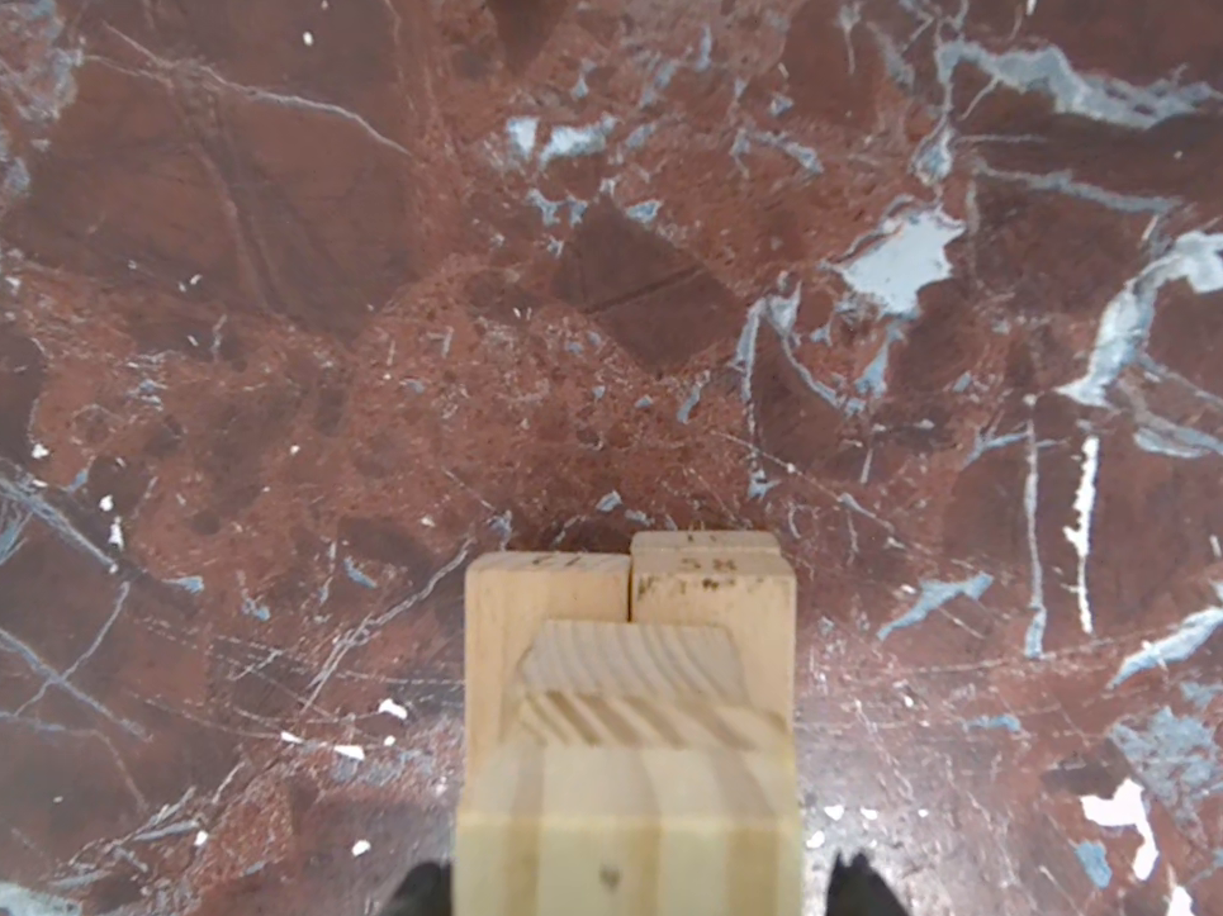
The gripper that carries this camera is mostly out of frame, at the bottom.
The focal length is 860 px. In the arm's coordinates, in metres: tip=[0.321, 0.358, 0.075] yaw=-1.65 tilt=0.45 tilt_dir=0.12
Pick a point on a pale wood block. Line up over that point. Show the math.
Pale wood block: at (625, 862)
Spot straight below the gripper: (620, 906)
Offset right in the picture ≈ 0.003 m
Offset up in the picture ≈ 0.016 m
Picture right, in the arm's axes = (cos(yaw), sin(yaw)) = (cos(-1.65), sin(-1.65)) = (-0.079, -0.997)
Picture up, in the arm's axes = (-sin(yaw), cos(yaw)) = (0.997, -0.079)
Move = offset right × picture right + offset up × picture up = 0.003 × (-0.079, -0.997) + 0.016 × (0.997, -0.079) = (0.016, -0.004) m
New position = tip + move = (0.321, 0.358) + (0.016, -0.004) = (0.337, 0.354) m
Length of the move = √(0.016² + (-0.004)²) = 0.016 m
Lined up before the move (within 0.02 m)? 0.016 < 0.02, so yes
